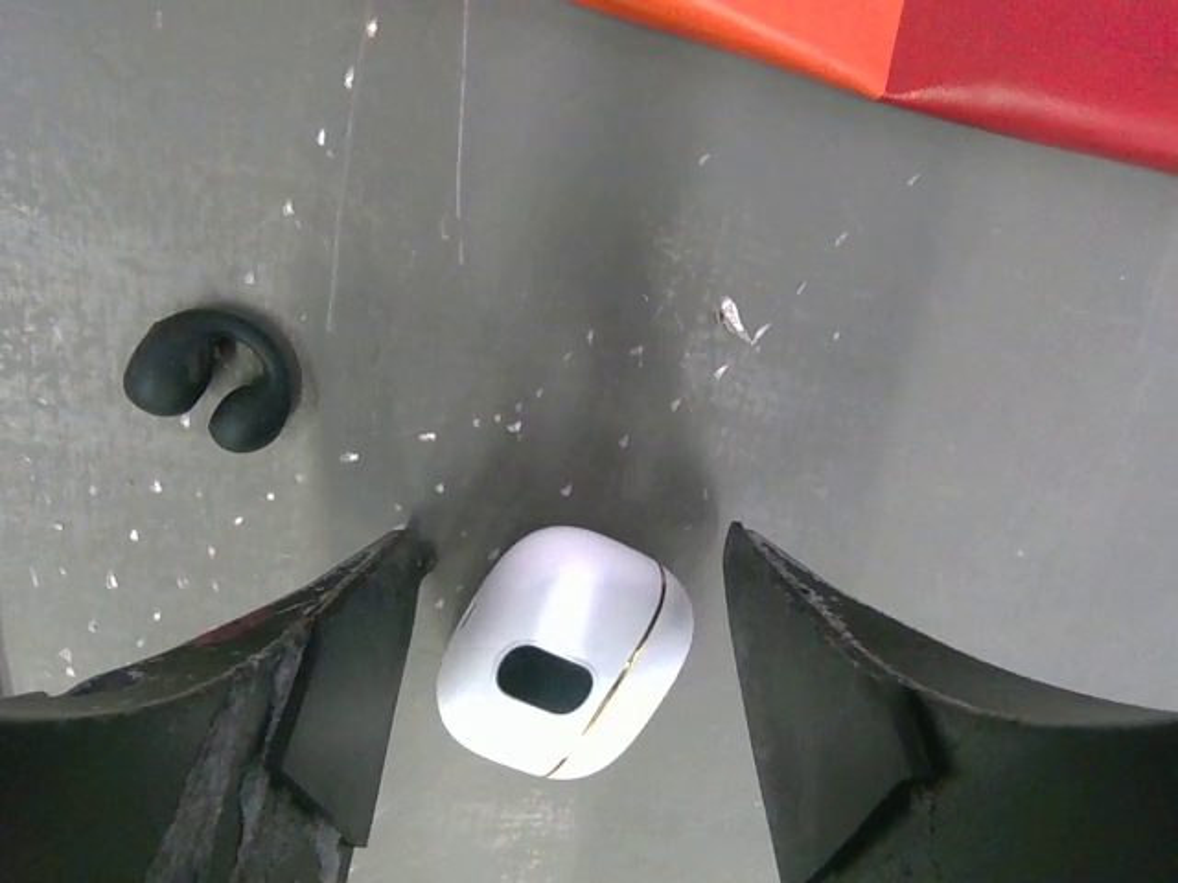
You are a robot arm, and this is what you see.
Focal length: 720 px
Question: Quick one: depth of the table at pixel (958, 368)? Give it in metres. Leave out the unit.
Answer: 0.156

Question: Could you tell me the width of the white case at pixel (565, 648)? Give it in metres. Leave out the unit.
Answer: 0.044

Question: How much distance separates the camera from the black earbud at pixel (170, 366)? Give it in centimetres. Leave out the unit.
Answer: 11.9

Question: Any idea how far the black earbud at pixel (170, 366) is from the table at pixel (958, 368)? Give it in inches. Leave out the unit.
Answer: 6.1

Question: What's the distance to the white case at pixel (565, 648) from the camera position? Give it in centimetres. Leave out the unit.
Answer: 13.9

